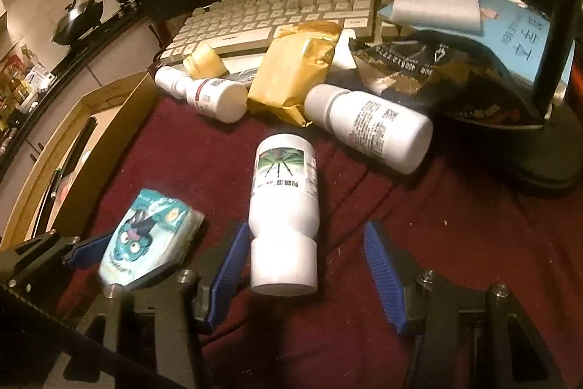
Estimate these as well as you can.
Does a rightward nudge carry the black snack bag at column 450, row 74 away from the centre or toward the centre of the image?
away from the centre
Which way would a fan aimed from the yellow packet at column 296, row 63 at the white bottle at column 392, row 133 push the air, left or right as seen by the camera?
right
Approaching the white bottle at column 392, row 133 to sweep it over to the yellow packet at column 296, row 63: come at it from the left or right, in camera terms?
right
